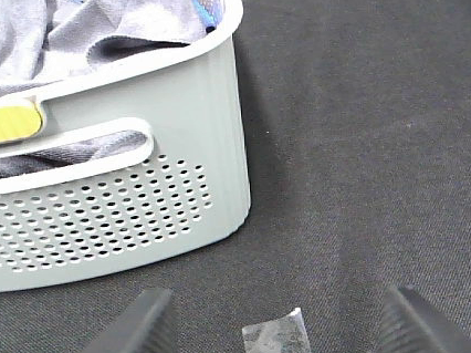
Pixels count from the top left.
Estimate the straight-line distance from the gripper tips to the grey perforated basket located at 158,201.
0.264 m
